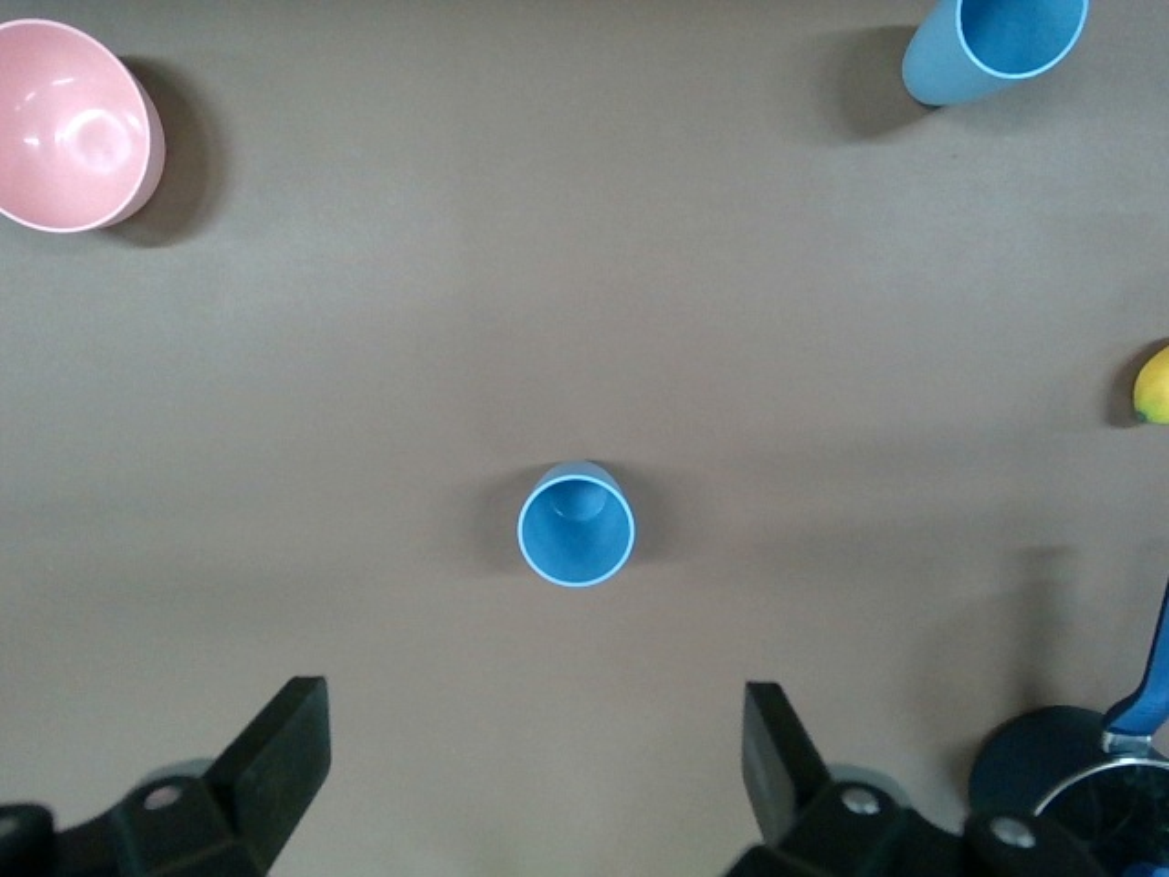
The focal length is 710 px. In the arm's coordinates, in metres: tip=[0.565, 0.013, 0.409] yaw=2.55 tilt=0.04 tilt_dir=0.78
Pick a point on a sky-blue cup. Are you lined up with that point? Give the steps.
Sky-blue cup: pixel (576, 523)
Where the gripper would land: (574, 437)
Gap right in the picture ≈ 0.001 m
Gap up in the picture ≈ -0.072 m
Picture right, in the arm's axes = (cos(yaw), sin(yaw)) = (cos(2.55), sin(2.55)) = (-0.830, 0.558)
Picture up, in the arm's axes = (-sin(yaw), cos(yaw)) = (-0.558, -0.830)
Move = gap right · picture right + gap up · picture up = 0.001 · (-0.830, 0.558) + (-0.072) · (-0.558, -0.830) = (0.039, 0.060) m
Target = tip + move = (0.565, 0.013) + (0.039, 0.060) = (0.604, 0.073) m
Length of the move = √(0.039² + 0.060²) = 0.072 m
Lined up (within 0.02 m)? 0.072 ≥ 0.02, so no
